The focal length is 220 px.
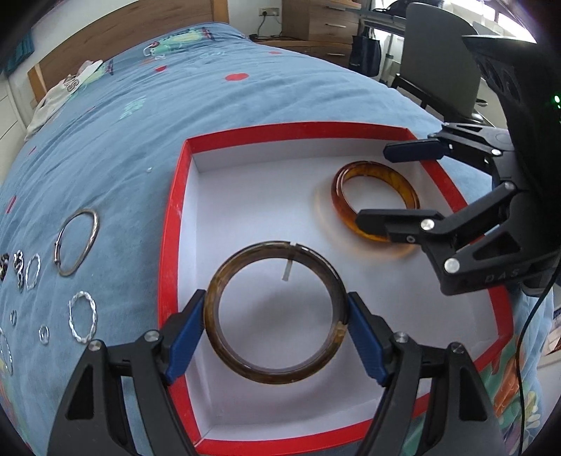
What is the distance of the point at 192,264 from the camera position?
0.412 feet

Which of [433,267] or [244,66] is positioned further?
[244,66]

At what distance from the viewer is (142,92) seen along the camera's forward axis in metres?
0.32

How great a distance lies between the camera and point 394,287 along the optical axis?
123 millimetres

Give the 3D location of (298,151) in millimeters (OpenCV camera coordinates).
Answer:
(18, -71, 171)

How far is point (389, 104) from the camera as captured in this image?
0.817 feet

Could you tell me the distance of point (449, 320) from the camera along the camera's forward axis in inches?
4.18

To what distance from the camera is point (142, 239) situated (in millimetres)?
130

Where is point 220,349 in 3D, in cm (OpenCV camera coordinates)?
(-2.7, 5.4, 9.0)

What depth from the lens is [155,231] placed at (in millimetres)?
133

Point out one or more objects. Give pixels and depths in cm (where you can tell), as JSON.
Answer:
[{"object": "amber bangle", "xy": [376, 200]}, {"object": "blue bedspread", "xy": [245, 95], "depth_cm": 25.0}, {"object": "dark brown bangle", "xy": [275, 312]}, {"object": "large silver bangle", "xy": [76, 242]}, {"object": "shallow red-rimmed box", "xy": [167, 246], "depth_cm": 10.4}]

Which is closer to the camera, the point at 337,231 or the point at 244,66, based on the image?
the point at 337,231

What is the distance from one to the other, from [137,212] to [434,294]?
0.23m

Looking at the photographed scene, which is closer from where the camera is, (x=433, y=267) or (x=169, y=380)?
(x=169, y=380)

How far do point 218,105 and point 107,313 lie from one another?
258mm

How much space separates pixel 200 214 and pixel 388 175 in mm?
155

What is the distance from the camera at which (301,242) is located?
139 mm

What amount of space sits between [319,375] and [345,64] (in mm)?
1942
